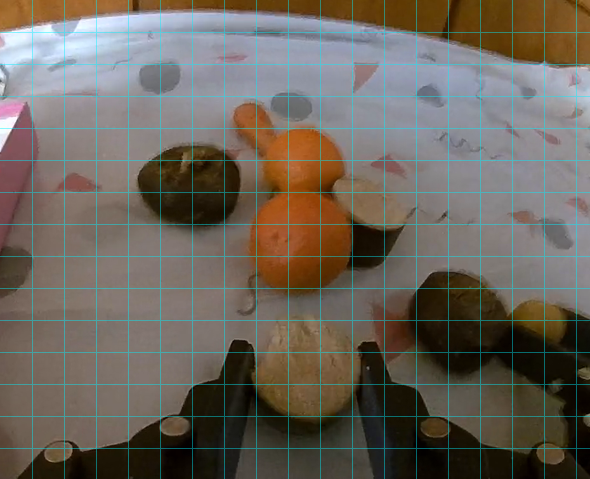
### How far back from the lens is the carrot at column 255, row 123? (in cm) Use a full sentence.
The carrot at column 255, row 123 is at a depth of 23 cm.

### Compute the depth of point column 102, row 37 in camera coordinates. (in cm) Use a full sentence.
Seen from the camera, point column 102, row 37 lies at a depth of 32 cm.

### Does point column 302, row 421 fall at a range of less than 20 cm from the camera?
yes

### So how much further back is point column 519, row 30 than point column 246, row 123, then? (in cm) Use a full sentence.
The distance from the camera to point column 519, row 30 minus the distance to point column 246, row 123 comes out to 23 cm.

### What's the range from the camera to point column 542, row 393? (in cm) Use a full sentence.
Along the camera's viewing axis, point column 542, row 393 is 13 cm out.

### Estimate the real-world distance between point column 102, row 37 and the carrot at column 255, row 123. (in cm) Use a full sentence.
A straight line from point column 102, row 37 to the carrot at column 255, row 123 would be 24 cm long.

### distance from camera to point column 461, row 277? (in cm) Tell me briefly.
Point column 461, row 277 sits 15 cm from the camera.

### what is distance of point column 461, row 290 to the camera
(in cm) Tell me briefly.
Point column 461, row 290 sits 14 cm from the camera.

